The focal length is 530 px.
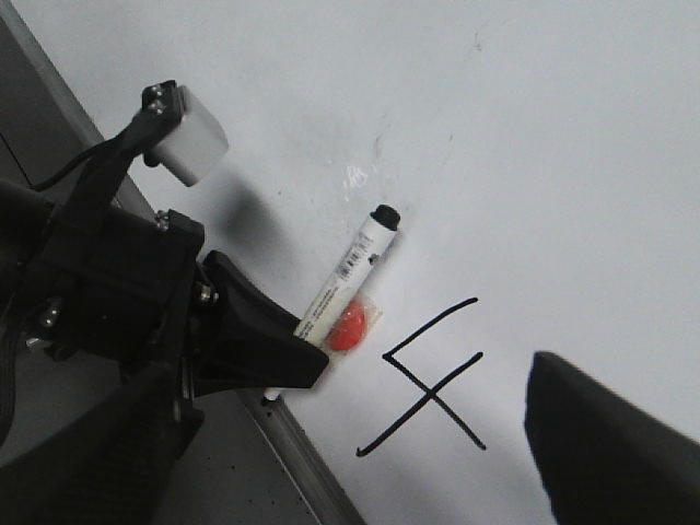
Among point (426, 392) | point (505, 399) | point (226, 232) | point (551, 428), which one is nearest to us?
point (551, 428)

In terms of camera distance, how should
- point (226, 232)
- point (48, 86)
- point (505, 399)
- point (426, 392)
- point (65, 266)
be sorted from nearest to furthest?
point (65, 266) → point (505, 399) → point (426, 392) → point (226, 232) → point (48, 86)

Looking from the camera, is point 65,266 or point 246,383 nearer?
point 65,266

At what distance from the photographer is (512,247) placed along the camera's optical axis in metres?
0.249

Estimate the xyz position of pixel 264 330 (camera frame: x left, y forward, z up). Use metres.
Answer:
(0.042, 0.247, -0.037)

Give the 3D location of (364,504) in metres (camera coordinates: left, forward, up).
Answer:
(-0.005, 0.271, -0.127)

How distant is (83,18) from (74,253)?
1.275ft

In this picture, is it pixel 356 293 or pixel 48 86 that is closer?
pixel 356 293

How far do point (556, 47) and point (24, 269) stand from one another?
0.795ft

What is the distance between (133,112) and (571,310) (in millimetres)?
360

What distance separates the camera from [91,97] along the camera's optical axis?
466 mm

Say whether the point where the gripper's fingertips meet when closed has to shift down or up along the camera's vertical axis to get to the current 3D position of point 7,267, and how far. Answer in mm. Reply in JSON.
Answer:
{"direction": "up", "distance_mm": 26}

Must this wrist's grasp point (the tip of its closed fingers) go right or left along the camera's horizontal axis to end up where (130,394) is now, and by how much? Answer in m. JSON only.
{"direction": "left", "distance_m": 0.040}

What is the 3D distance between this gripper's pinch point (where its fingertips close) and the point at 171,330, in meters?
0.117

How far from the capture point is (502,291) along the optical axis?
0.815 ft

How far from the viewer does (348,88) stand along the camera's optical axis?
31.4 cm

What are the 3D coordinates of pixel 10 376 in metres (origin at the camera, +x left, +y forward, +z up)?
(0.128, 0.200, -0.047)

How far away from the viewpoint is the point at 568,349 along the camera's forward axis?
0.230 metres

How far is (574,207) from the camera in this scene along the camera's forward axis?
0.775ft

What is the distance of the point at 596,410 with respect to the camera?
88mm

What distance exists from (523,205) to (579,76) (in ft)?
0.204

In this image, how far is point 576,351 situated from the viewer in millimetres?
228

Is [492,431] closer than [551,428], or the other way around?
[551,428]

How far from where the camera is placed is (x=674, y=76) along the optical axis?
0.730 ft

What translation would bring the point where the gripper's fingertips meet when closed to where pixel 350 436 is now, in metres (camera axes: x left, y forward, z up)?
(0.003, 0.164, -0.065)

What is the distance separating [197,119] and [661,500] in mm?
185

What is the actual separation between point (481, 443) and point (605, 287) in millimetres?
88
